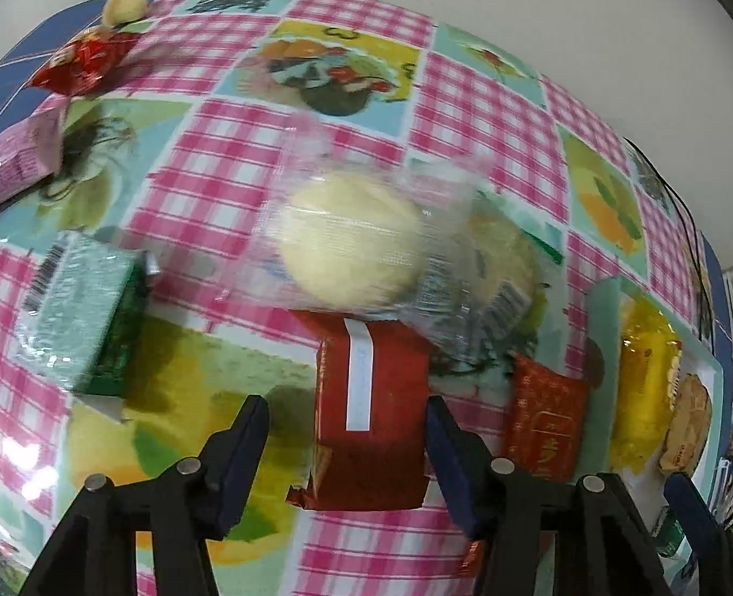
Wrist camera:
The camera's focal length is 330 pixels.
Camera distance of the point at (199, 321)? Tell me briefly.
About 12.4 centimeters.
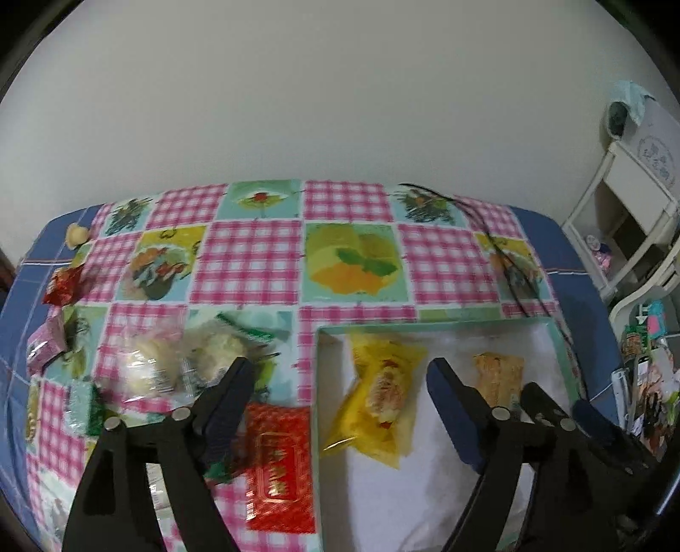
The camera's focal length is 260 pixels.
Camera distance of the point at (120, 322)? Tell me briefly.
About 22.7 centimeters.
